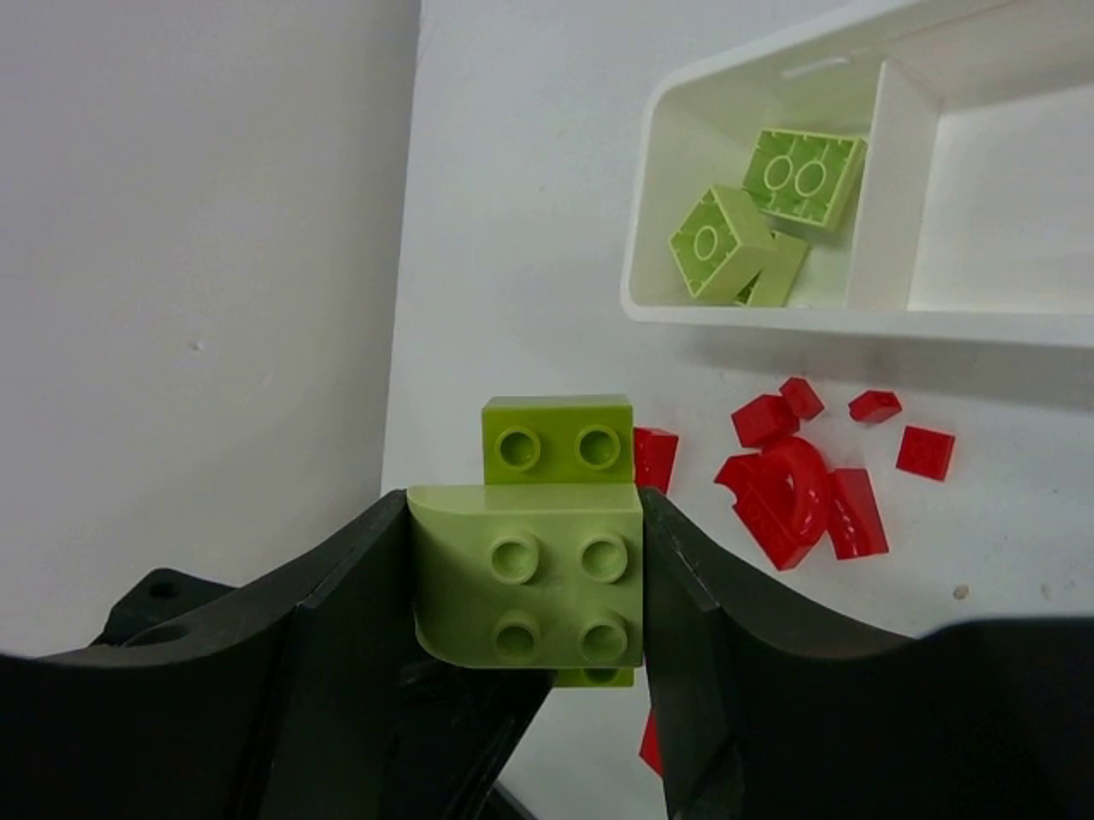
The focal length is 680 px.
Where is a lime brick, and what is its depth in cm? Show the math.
Pixel: (541, 439)
Edge pixels: (482, 440), (631, 439)
Span in pixels = √((631 - 482)² + (440 - 439)²) = 149 px
Actual span ≈ 3.1 cm
Depth = focal length × actual span / span in pixels = 680 × 3.1 / 149 = 14.1 cm
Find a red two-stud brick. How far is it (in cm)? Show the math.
Pixel: (925, 453)
Edge pixels: (919, 476), (930, 431)
Span in pixels = √((930 - 919)² + (476 - 431)²) = 46 px
Actual span ≈ 1.6 cm
Depth = focal length × actual span / span in pixels = 680 × 1.6 / 46 = 23.7 cm
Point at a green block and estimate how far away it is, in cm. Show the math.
Pixel: (525, 571)
Edge pixels: (524, 486), (527, 667)
Span in pixels = √((527 - 524)² + (667 - 486)²) = 181 px
Actual span ≈ 3.4 cm
Depth = focal length × actual span / span in pixels = 680 × 3.4 / 181 = 12.8 cm
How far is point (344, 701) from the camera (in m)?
0.09
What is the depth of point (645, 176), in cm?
27.4
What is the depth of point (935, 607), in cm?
22.9
